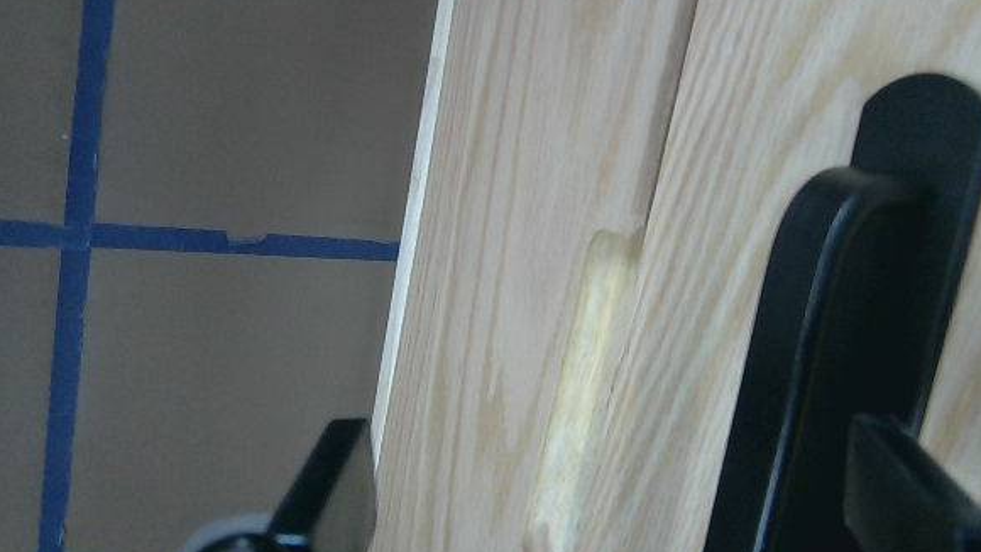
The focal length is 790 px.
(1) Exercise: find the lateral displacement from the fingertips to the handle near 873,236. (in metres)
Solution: right: 0.049 metres
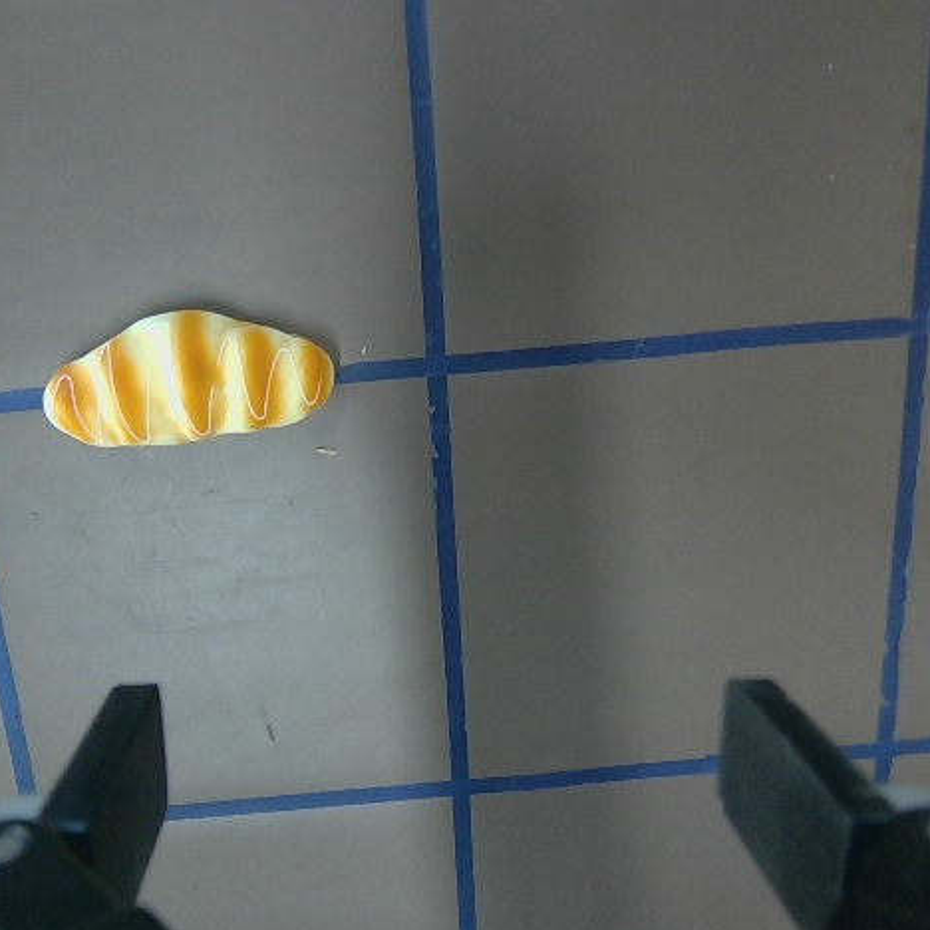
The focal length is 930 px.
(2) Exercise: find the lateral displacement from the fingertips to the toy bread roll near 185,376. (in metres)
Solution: left: 0.104 metres
